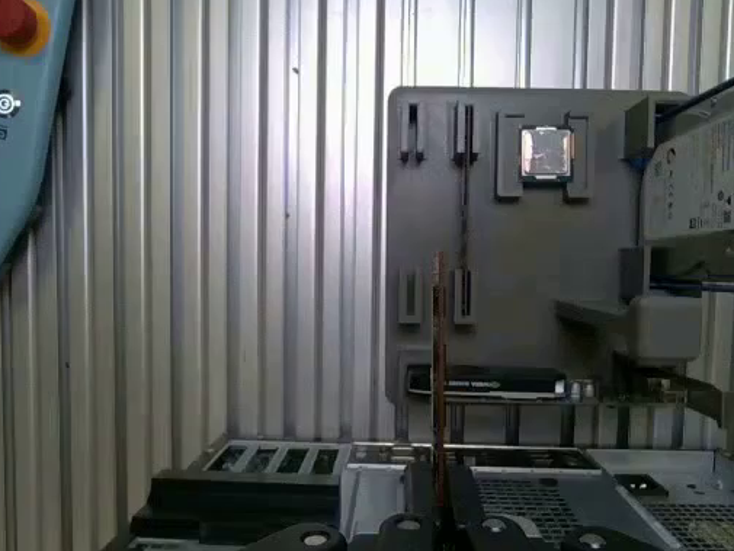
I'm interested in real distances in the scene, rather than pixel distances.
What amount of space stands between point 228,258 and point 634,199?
281 mm

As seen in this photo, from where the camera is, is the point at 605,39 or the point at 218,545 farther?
the point at 605,39

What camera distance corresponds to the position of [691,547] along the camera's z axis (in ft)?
0.890

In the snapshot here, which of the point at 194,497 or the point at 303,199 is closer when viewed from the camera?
the point at 194,497

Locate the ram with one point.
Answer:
(436, 356)

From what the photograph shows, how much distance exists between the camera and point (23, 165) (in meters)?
0.377

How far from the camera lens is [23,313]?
410mm

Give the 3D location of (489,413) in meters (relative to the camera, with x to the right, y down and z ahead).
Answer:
(0.086, 0.097, 0.397)

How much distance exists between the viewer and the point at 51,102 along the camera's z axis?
381 mm

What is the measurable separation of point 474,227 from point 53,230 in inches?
11.43

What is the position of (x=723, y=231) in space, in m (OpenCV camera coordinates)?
(0.183, -0.023, 0.285)

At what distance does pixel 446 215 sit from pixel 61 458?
32.1cm

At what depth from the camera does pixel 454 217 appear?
38.9 centimetres

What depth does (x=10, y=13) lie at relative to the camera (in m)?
0.356

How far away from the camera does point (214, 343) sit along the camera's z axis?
1.327 ft

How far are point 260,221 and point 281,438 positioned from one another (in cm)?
15.2

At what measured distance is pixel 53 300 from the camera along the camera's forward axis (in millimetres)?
409

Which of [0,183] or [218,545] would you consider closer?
[218,545]
